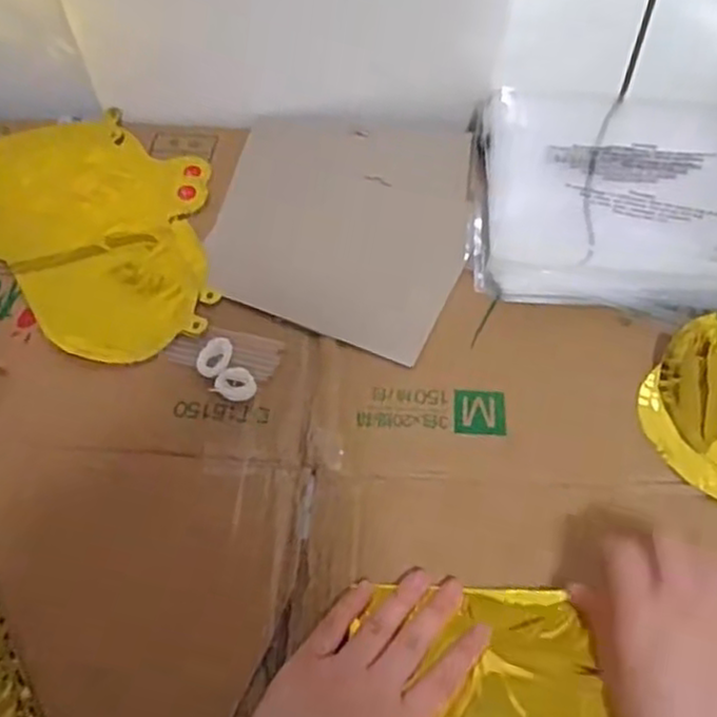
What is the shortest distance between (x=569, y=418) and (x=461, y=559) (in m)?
0.123

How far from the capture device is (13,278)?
574mm

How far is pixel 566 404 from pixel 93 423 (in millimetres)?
316

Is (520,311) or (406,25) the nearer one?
(520,311)

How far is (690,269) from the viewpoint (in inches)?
20.97

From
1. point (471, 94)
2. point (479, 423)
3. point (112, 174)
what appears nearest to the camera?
point (479, 423)

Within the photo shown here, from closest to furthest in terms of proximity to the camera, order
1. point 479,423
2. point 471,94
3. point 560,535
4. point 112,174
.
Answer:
point 560,535, point 479,423, point 112,174, point 471,94

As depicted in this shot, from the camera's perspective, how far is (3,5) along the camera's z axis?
670 mm

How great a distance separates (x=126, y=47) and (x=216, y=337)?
0.978 feet

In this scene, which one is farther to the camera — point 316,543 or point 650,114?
point 650,114

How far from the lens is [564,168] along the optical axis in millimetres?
592

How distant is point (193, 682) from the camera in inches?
16.32

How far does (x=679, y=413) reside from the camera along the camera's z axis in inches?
19.20

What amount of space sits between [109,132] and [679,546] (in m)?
0.568

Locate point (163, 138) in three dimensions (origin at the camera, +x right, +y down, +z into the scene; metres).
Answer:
(-0.170, -0.192, 0.658)

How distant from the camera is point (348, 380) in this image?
1.690 ft

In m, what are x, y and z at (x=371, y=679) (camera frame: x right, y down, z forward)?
(0.007, 0.170, 0.397)

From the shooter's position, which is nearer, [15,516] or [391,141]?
[15,516]

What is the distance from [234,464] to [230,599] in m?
0.085

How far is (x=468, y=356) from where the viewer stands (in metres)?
0.523

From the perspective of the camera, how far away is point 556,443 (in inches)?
19.01

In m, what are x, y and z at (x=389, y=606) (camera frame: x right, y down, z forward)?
(0.018, 0.140, 0.425)

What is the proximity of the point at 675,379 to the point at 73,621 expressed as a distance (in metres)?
0.403
